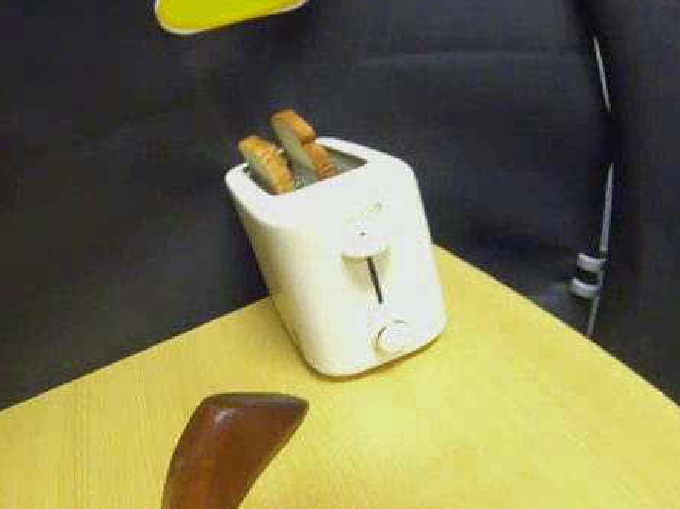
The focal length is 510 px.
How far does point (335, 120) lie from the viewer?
0.479 metres

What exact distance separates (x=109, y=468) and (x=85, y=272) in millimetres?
204

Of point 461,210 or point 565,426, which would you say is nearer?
point 565,426

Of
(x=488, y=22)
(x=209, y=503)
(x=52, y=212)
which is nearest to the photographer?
(x=209, y=503)

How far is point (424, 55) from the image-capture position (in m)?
0.465

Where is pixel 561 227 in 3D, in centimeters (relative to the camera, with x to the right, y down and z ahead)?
(27.7, -4.8, 56.4)

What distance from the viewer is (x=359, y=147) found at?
0.418m

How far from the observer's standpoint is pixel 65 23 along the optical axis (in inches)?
11.86

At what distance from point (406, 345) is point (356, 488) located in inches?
5.04

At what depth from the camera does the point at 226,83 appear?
40.5 centimetres

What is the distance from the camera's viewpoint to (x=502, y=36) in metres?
0.463

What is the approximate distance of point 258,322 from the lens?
47.1 cm

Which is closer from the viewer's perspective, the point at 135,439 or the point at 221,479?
the point at 221,479

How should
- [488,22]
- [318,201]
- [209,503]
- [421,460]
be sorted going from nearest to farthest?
1. [209,503]
2. [421,460]
3. [318,201]
4. [488,22]

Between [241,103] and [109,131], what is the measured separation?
122 mm

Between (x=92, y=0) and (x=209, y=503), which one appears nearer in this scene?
(x=209, y=503)

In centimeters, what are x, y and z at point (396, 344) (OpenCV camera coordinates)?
(4.3, 7.1, 35.3)

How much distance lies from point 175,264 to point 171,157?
12.0 centimetres

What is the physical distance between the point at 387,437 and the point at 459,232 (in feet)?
1.050

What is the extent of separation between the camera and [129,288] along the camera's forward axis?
1.426 feet

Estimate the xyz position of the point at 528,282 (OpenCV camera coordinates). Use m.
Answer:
(0.243, 0.030, 0.594)

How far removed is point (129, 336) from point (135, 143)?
22.4cm

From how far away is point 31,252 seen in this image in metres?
0.364
